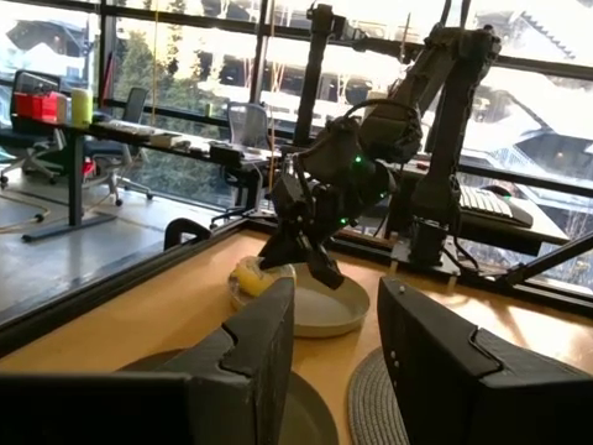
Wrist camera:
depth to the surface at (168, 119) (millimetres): 3440
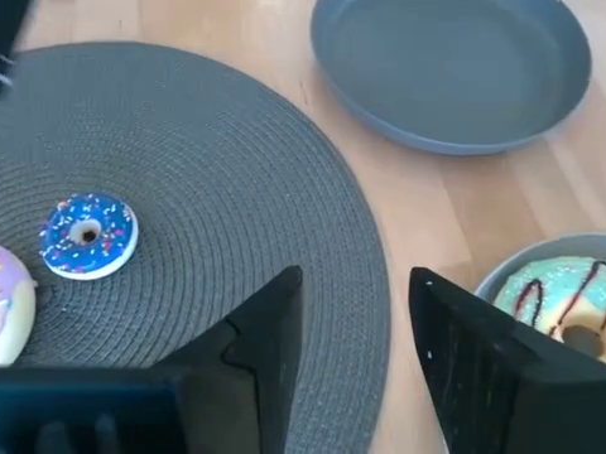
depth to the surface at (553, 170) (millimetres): 253
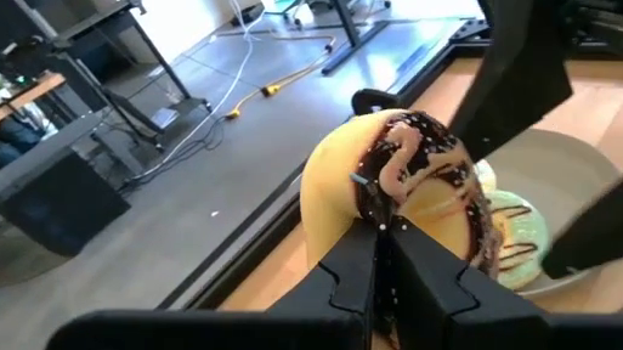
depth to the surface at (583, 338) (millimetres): 33
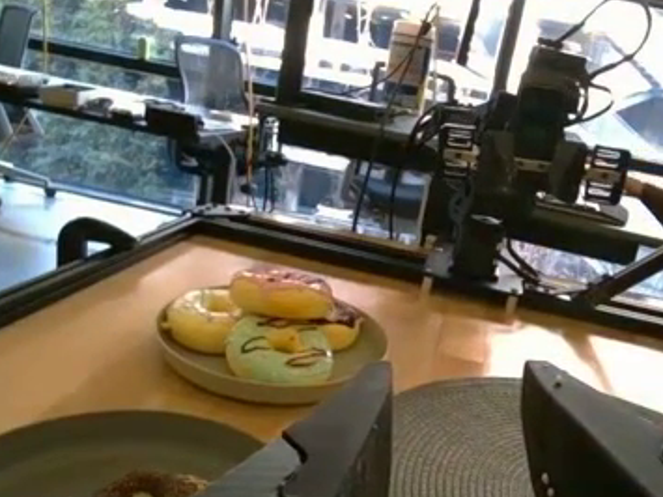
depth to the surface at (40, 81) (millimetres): 2375
